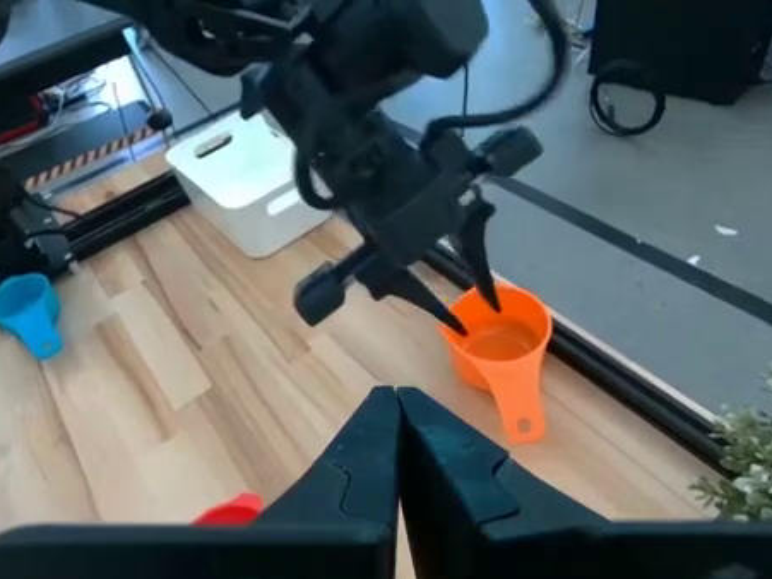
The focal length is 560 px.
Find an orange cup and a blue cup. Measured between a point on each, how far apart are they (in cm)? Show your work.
Orange cup: pixel (507, 334), depth ≈ 47.0 cm
Blue cup: pixel (23, 302), depth ≈ 64.5 cm
Offset in the image plane ≈ 51.7 cm
Depth offset = 64.5 − 47.0 = 17.5 cm
Straight-line distance = √(offset in the image plane² + depth offset²) = √(51.7² + 17.5²) = 54.6 cm
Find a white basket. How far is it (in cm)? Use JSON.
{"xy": [233, 161], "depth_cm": 73.5}
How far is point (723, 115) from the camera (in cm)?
208.1
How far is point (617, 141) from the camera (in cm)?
209.9
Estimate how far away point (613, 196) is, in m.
1.89
